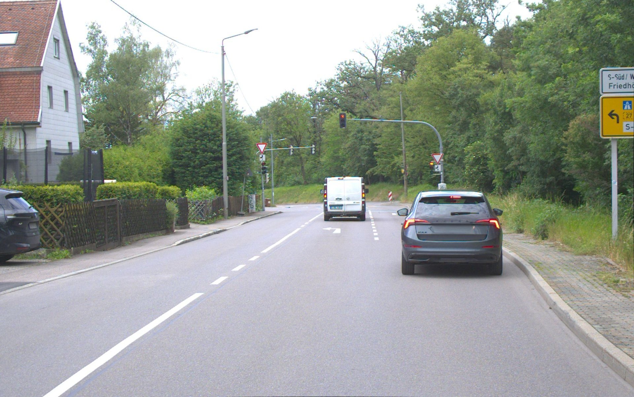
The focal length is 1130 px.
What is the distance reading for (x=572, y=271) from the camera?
65.2ft

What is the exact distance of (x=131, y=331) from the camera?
41.4 ft

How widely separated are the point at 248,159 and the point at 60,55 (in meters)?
12.7

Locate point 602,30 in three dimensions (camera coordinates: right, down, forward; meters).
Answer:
(6.94, -3.92, 27.33)

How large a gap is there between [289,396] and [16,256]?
15602 millimetres

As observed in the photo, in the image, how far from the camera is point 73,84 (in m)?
66.3

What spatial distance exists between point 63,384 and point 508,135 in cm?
6139

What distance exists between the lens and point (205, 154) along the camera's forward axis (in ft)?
197

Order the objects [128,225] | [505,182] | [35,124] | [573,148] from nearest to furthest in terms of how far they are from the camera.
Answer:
[128,225] → [573,148] → [35,124] → [505,182]

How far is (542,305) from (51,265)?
1330 cm

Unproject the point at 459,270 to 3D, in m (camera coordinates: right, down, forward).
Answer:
(2.37, 1.23, 18.58)

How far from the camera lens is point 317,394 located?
8.78 meters

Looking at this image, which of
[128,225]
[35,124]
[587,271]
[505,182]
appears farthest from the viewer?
[505,182]

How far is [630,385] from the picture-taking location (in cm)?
904

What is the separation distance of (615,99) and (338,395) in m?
14.3

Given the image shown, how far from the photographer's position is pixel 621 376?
943 cm

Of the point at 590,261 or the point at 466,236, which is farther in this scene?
the point at 590,261

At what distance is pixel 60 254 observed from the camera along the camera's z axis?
2606 cm

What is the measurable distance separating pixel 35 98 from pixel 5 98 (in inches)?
63.7

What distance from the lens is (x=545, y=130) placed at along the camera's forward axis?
54.1 meters

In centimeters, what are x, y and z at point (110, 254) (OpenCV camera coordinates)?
(-525, 154, 2901)

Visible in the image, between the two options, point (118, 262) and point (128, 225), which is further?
point (128, 225)
